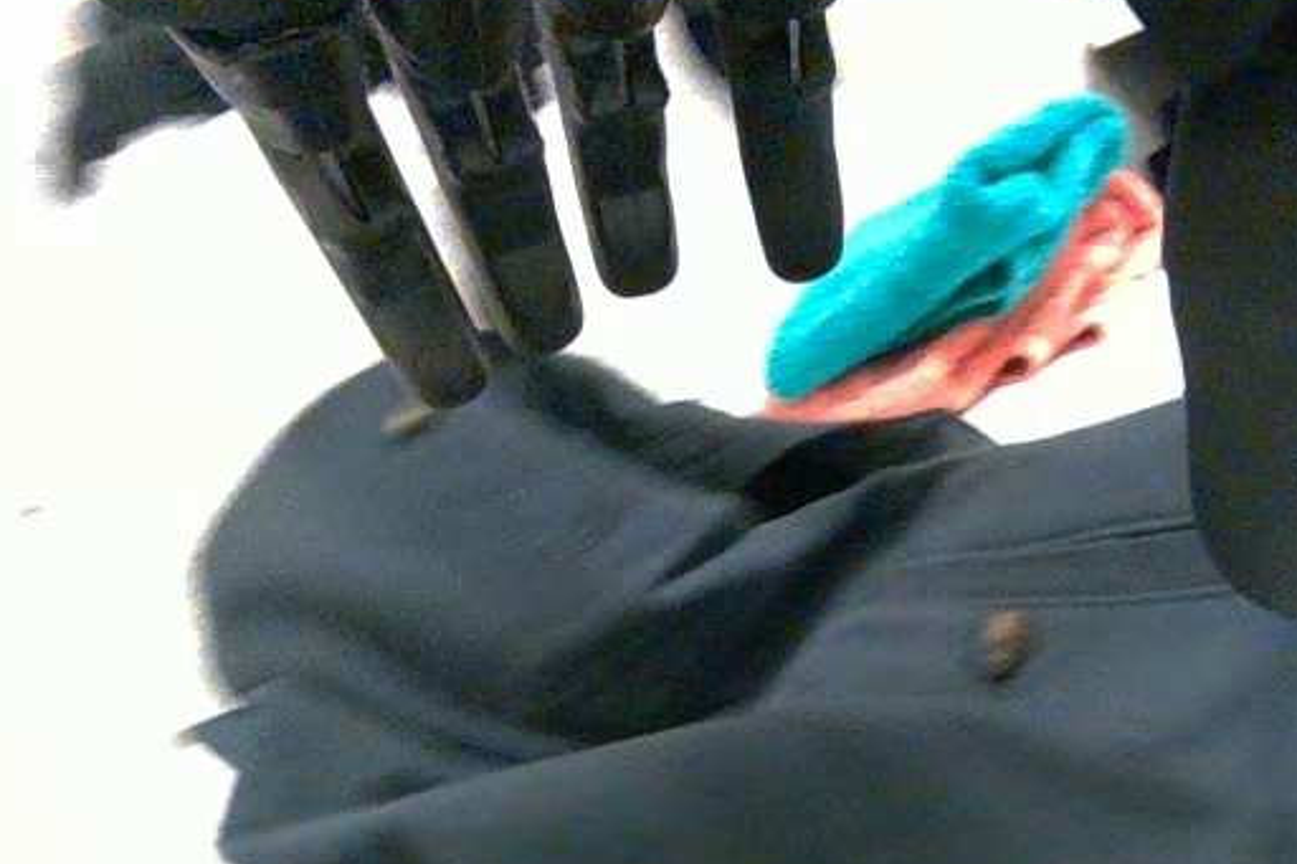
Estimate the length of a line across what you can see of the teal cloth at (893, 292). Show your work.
Real span ≈ 23.8 cm
Opposite edges: (765, 378), (1124, 139)
Apparent span = √((1124 − 765)² + (378 − 139)²) = 431 px
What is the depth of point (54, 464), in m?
0.588
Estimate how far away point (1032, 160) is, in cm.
49.2
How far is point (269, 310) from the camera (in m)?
0.677
